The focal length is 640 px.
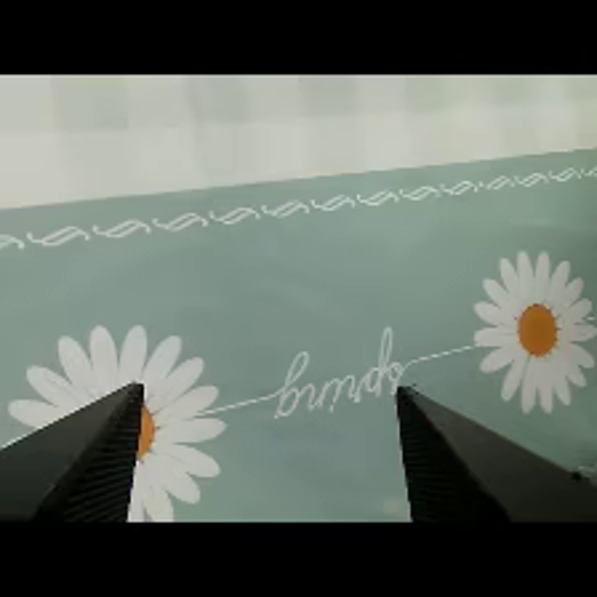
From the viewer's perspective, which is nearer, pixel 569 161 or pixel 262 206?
pixel 262 206

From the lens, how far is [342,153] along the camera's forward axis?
0.424m

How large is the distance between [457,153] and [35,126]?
28.4 centimetres

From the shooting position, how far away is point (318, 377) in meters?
0.404

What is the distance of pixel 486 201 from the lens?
46.8 centimetres

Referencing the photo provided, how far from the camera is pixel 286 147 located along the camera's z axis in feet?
1.338

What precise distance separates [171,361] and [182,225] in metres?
0.080

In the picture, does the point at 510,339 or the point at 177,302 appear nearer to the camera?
the point at 177,302

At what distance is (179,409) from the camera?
368 millimetres

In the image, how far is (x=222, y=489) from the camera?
1.226ft

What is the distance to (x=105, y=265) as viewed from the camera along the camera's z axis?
1.176 feet

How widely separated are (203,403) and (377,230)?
164 millimetres

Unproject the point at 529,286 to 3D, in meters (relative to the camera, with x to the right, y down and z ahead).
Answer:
(0.188, -0.017, 0.479)

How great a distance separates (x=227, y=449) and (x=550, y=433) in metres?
0.253

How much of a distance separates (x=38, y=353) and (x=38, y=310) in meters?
0.023

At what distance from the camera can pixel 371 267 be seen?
426 millimetres

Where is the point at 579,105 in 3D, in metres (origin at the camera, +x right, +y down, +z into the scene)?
(0.241, -0.163, 0.512)

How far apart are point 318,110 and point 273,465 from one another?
8.99 inches

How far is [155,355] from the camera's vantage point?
0.365 meters

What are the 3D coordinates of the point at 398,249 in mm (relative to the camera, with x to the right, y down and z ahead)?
(82, -41, 435)

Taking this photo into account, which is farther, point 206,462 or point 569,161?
point 569,161
